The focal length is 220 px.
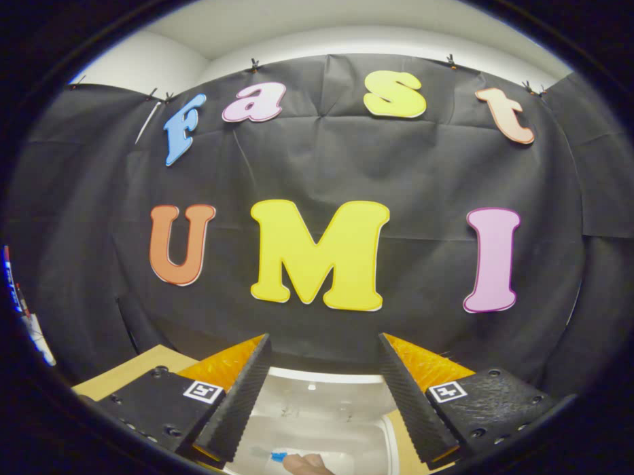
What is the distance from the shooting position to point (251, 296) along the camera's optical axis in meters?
0.567

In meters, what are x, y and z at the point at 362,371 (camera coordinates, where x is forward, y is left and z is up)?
(0.493, -0.124, -0.430)

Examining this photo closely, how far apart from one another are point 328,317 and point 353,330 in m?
0.076

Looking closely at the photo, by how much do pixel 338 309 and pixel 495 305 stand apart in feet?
1.397

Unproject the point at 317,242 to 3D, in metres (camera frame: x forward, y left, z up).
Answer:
(0.531, 0.000, -0.014)

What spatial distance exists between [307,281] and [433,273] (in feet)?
1.027

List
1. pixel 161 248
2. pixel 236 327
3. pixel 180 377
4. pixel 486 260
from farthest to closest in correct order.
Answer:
1. pixel 161 248
2. pixel 236 327
3. pixel 486 260
4. pixel 180 377

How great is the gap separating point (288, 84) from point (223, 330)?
95.6 centimetres

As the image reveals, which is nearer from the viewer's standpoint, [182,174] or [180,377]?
[180,377]

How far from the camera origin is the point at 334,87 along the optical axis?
536mm

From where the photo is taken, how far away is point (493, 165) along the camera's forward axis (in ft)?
1.335

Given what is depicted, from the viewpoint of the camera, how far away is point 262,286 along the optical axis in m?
0.560

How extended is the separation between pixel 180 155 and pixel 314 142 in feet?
1.714

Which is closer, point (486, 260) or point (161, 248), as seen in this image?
point (486, 260)

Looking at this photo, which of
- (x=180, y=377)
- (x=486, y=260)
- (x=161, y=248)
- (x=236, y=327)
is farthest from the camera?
(x=161, y=248)

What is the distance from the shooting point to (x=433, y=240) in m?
0.464

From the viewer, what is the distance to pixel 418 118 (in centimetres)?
47.5

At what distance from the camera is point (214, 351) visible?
0.573 metres

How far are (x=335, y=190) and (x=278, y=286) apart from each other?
31.6 cm

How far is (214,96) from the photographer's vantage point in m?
0.634

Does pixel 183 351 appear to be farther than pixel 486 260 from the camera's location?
Yes

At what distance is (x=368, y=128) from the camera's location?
512mm

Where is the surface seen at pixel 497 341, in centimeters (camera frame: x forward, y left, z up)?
(39.3, -52.7, -34.4)
